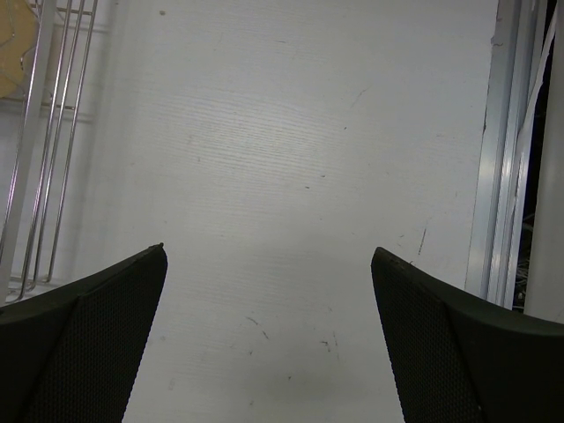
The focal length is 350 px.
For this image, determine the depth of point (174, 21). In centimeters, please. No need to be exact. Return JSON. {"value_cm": 40}
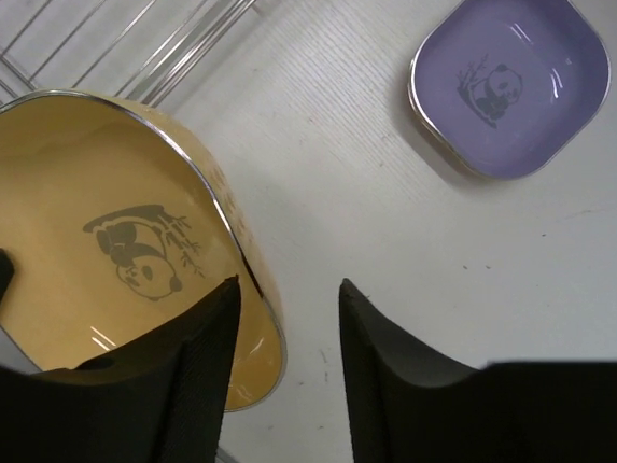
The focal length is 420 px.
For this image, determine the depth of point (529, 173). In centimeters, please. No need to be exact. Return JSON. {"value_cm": 35}
